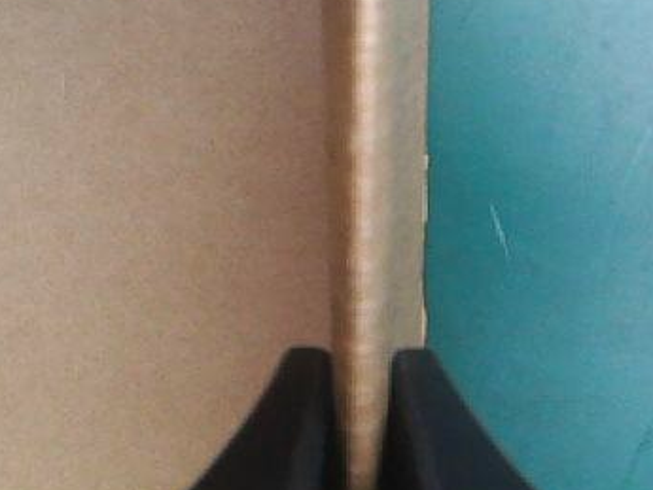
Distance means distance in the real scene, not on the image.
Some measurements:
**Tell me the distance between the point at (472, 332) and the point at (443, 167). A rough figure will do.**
4 cm

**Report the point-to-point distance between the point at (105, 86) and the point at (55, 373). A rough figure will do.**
7 cm

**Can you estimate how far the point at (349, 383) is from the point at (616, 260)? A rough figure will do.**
11 cm

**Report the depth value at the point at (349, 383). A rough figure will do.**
10 cm

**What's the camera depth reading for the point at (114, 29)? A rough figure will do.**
19 cm

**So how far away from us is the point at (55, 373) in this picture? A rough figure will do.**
21 cm

